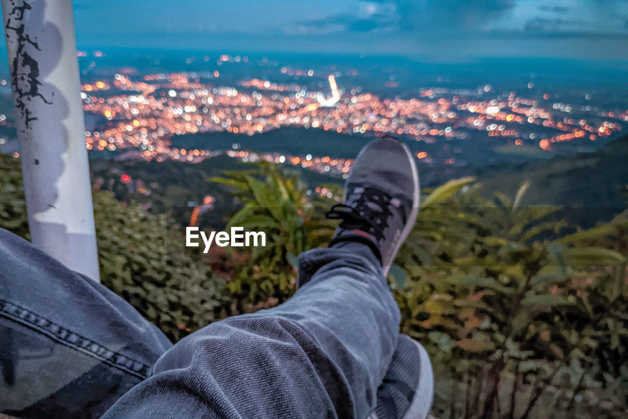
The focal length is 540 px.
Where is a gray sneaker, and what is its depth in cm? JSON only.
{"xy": [379, 198], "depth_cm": 82.1}
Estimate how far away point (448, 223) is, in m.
0.86
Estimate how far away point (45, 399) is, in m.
0.43
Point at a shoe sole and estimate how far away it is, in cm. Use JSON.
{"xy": [412, 211], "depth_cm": 82.9}
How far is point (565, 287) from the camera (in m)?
0.79
